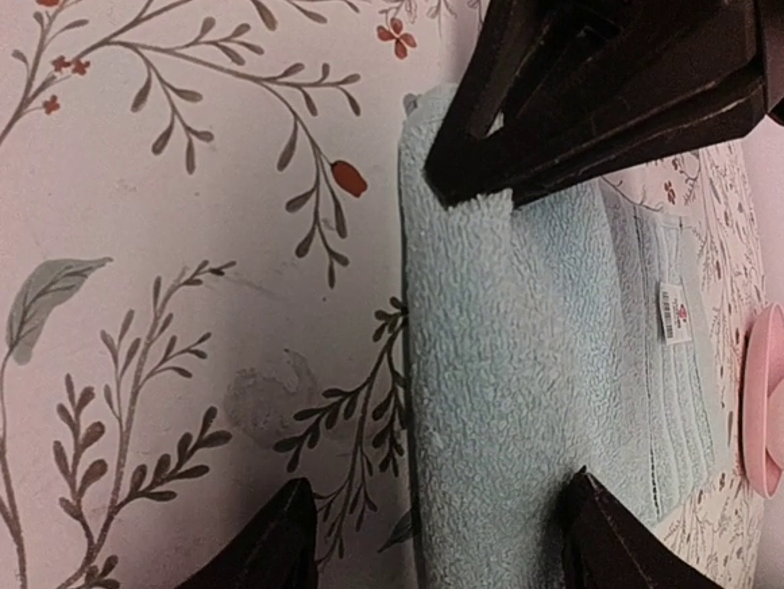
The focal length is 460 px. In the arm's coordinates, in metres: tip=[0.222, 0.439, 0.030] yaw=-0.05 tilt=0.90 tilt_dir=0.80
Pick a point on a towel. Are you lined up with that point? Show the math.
Towel: at (547, 374)
Spot straight below the gripper: (411, 489)
Offset right in the image ≈ 0.034 m
Offset up in the image ≈ 0.027 m
Image right, in the arm's axes = (cos(yaw), sin(yaw)) = (cos(-0.05), sin(-0.05)) = (0.999, -0.050)
Image up, in the arm's axes = (-sin(yaw), cos(yaw)) = (0.050, 0.999)
Move = offset right × image right + offset up × image up = 0.034 × (0.999, -0.050) + 0.027 × (0.050, 0.999) = (0.035, 0.025) m
New position = tip + move = (0.222, 0.439) + (0.035, 0.025) = (0.257, 0.464) m
Length of the move = √(0.035² + 0.025²) = 0.043 m
Lined up (within 0.02 m)? 0.043 ≥ 0.02, so no
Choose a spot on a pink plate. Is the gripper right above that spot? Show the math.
Pink plate: at (757, 459)
Spot straight below the gripper: (411, 489)
Offset right in the image ≈ 0.350 m
Offset up in the image ≈ -0.079 m, after correcting for the viewing angle (in raw pixels, the point is above the landing spot)
Image right, in the arm's axes = (cos(yaw), sin(yaw)) = (cos(-0.05), sin(-0.05)) = (0.999, -0.050)
Image up, in the arm's axes = (-sin(yaw), cos(yaw)) = (0.050, 0.999)
Move = offset right × image right + offset up × image up = 0.350 × (0.999, -0.050) + (-0.079) × (0.050, 0.999) = (0.346, -0.096) m
New position = tip + move = (0.222, 0.439) + (0.346, -0.096) = (0.568, 0.343) m
Length of the move = √(0.346² + (-0.096)²) = 0.359 m
Lined up (within 0.02 m)? 0.359 ≥ 0.02, so no
